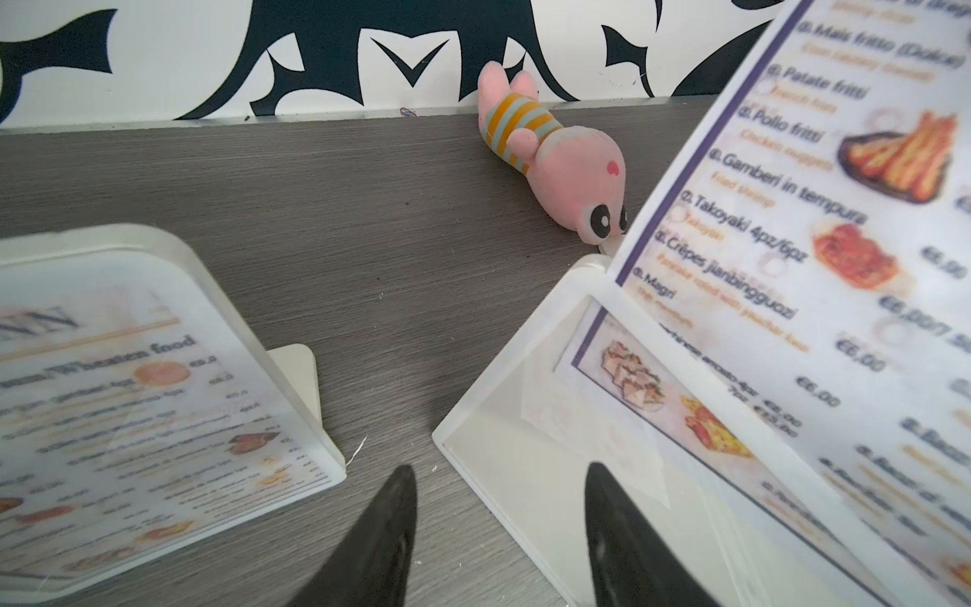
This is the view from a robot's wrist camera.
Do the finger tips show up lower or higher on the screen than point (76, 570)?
higher
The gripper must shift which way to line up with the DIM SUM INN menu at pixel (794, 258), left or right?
right
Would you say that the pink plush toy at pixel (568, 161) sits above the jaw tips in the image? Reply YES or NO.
YES
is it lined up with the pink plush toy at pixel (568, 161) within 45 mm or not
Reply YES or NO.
NO
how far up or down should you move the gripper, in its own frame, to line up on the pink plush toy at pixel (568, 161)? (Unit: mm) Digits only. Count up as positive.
46
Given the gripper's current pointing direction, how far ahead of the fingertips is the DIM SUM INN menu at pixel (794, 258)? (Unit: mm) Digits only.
27
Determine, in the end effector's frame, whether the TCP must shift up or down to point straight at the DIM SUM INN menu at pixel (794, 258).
up
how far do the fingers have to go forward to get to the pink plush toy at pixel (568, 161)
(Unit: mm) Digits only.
282
